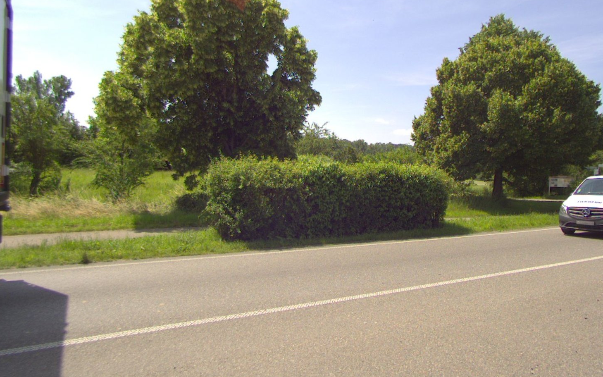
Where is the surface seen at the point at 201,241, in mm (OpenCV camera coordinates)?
(-2153, 1088, 8814)

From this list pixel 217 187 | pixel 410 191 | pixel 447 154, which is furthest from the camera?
pixel 447 154

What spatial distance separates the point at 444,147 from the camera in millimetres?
25023

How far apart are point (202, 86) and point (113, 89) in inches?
133

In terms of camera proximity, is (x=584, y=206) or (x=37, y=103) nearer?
(x=37, y=103)

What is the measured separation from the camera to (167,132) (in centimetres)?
1512

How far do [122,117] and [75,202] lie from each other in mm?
3410

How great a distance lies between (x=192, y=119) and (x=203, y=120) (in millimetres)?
430

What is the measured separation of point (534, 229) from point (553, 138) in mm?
12046

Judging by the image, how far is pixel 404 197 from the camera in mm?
12194

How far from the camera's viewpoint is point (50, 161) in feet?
13.8

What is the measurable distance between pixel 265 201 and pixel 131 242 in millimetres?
3070

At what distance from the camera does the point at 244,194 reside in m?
9.89

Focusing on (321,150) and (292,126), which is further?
(321,150)

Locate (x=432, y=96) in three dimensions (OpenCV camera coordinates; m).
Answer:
(8.54, -5.76, 26.17)

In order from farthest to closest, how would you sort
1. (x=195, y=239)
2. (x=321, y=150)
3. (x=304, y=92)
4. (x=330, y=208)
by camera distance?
(x=321, y=150)
(x=304, y=92)
(x=330, y=208)
(x=195, y=239)

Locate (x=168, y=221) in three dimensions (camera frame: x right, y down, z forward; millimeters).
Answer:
(-4117, 975, 12709)

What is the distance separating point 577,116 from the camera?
2046 centimetres

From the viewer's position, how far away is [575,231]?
40.3 feet

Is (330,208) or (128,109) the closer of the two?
(330,208)

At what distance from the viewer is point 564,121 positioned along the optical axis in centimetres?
2002

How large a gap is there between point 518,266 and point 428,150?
19.6 metres

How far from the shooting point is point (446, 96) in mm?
23126
